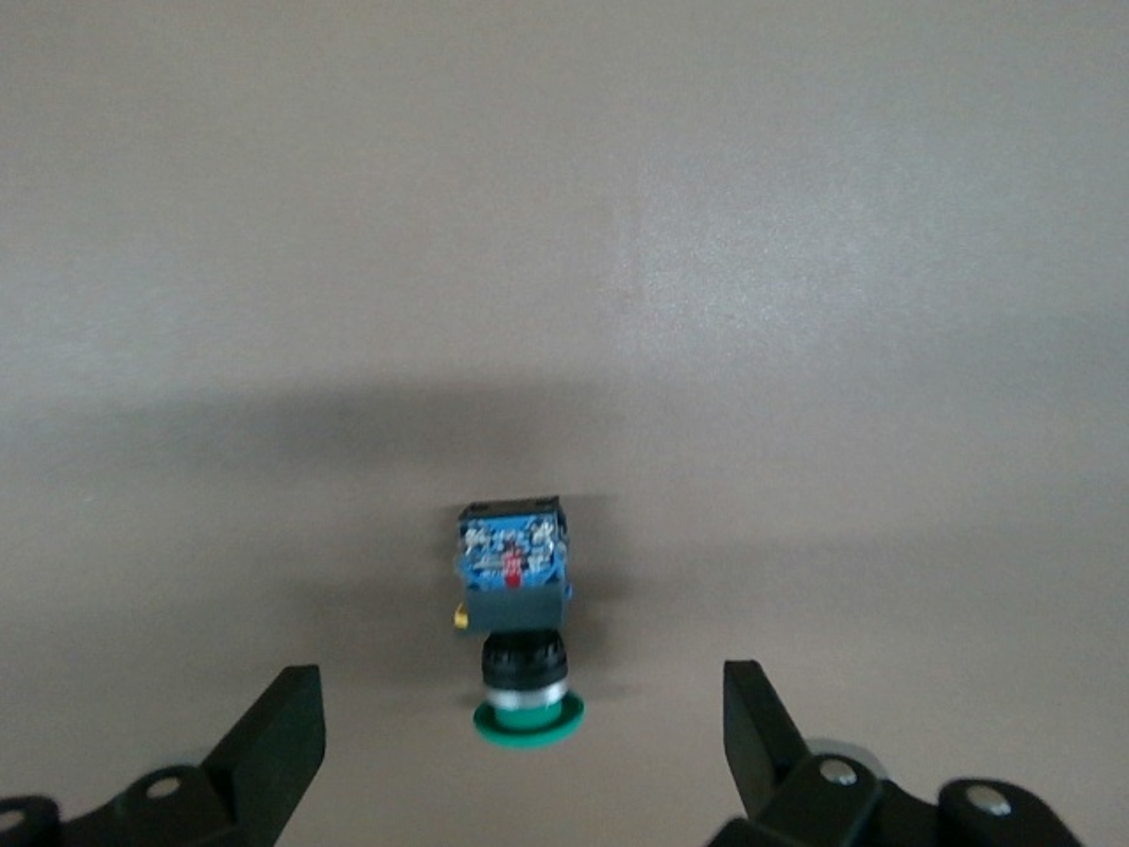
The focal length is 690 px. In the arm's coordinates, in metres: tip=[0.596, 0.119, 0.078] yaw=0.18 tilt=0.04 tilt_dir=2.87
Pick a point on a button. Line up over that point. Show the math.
Button: pixel (515, 609)
Going straight down, the gripper lands at: (539, 599)
Offset right in the picture ≈ -0.008 m
Offset up in the picture ≈ -0.004 m
Picture right, in the arm's axes = (cos(yaw), sin(yaw)) = (cos(0.18), sin(0.18)) = (0.984, 0.179)
Picture up, in the arm's axes = (-sin(yaw), cos(yaw)) = (-0.179, 0.984)
Move = offset right × picture right + offset up × picture up = -0.008 × (0.984, 0.179) + (-0.004) × (-0.179, 0.984) = (-0.007, -0.005) m
New position = tip + move = (0.596, 0.119) + (-0.007, -0.005) = (0.589, 0.114) m
Length of the move = √((-0.007)² + (-0.005)²) = 0.009 m
Lined up to begin with (within 0.02 m)? 0.009 < 0.02, so yes
